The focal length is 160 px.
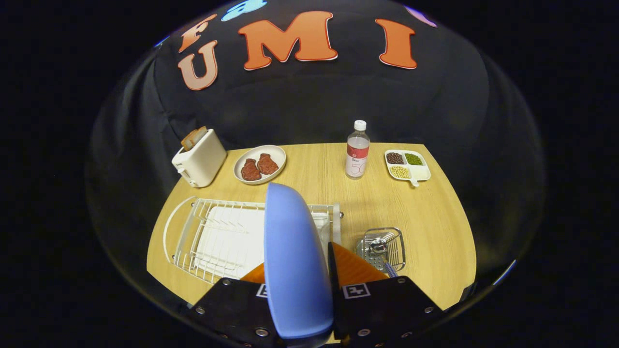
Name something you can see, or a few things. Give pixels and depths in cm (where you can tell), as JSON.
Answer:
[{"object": "clear water bottle", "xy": [357, 150]}, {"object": "blue plate", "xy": [295, 261]}, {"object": "wooden table", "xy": [425, 217], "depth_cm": 33.4}, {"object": "white wire dish rack", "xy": [218, 236]}, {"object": "small metal wire basket", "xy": [380, 247]}, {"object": "white toaster", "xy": [199, 158], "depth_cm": 43.4}]

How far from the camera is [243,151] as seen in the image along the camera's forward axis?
0.62m

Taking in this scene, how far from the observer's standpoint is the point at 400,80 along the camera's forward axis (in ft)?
1.31

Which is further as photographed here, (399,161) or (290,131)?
(290,131)

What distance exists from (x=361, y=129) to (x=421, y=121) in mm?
417

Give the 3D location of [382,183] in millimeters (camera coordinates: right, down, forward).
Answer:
(198, 11, 431)

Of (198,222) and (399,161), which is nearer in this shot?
(198,222)

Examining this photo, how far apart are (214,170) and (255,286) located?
59.1 cm

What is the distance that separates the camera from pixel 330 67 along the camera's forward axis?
407 mm

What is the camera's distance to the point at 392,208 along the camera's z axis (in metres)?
0.37

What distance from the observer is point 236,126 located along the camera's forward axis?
64.8cm

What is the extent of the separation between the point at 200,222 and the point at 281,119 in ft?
1.75

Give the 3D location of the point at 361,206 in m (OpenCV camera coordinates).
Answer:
(0.121, 0.077, 0.391)

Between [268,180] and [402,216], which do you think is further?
[268,180]

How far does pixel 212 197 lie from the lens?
459mm

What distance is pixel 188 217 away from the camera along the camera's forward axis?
310mm

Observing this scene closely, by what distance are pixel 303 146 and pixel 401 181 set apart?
0.38 m

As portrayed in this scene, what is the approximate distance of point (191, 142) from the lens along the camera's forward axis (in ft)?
1.38
